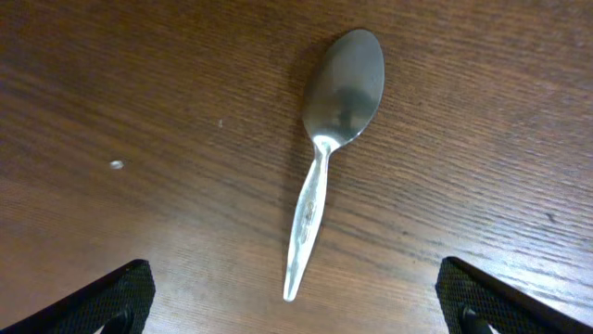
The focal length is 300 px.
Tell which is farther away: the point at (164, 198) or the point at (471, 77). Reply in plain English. Of the point at (164, 198) and the point at (471, 77), the more distant from the viewpoint is the point at (164, 198).
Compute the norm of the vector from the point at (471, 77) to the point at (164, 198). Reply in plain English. The direct distance between the point at (471, 77) and the point at (164, 198) works out to 14.4 cm.
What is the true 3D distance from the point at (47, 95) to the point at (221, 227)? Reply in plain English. A straight line from the point at (47, 95) to the point at (221, 227) would be 10.0 cm long.
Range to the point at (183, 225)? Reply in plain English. In camera coordinates, the point at (183, 225) has a depth of 15.1 cm.
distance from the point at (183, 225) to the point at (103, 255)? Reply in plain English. The distance of the point at (183, 225) from the point at (103, 255) is about 5.5 cm.
